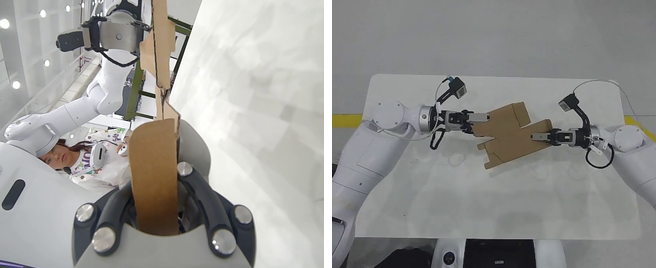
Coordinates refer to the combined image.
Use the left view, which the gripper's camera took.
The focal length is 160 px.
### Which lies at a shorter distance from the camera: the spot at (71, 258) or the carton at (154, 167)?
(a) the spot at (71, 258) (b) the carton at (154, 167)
b

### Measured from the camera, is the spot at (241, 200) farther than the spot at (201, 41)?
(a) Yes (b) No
b

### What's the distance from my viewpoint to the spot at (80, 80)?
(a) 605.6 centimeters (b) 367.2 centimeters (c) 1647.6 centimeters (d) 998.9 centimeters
a

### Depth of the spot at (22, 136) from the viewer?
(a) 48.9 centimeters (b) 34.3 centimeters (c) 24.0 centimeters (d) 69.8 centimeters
a

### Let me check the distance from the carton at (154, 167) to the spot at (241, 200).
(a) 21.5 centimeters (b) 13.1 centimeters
a

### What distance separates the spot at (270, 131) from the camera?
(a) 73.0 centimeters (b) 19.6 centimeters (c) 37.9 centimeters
b

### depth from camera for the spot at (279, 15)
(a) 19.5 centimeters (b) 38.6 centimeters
a

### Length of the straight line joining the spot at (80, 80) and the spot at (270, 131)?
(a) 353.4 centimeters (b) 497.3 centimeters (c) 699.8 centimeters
c

